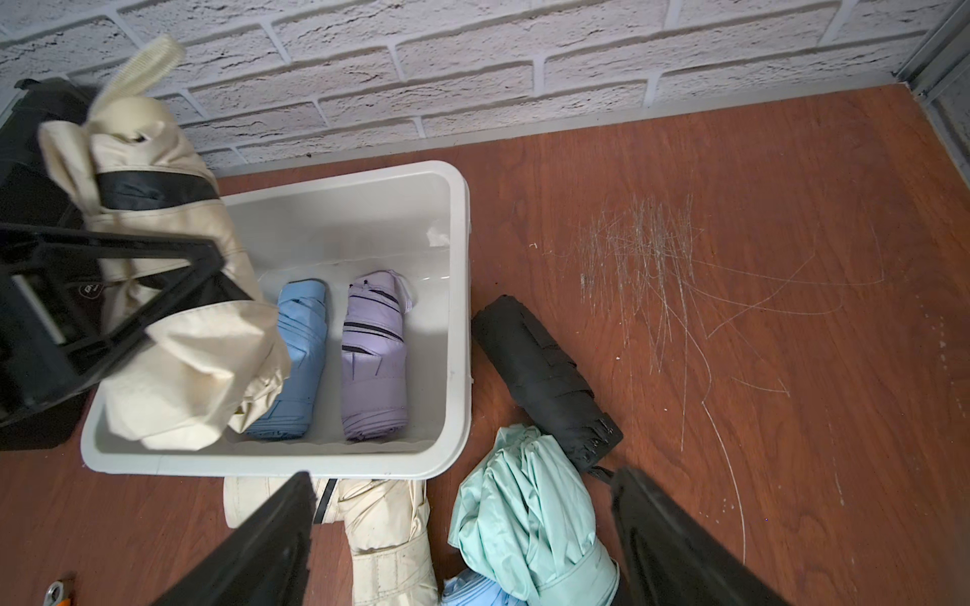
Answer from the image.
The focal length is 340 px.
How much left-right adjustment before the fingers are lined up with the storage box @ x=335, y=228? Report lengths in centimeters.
For the storage box @ x=335, y=228: 13 cm to the left.
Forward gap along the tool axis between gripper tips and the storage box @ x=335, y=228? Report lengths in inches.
10 in ahead.
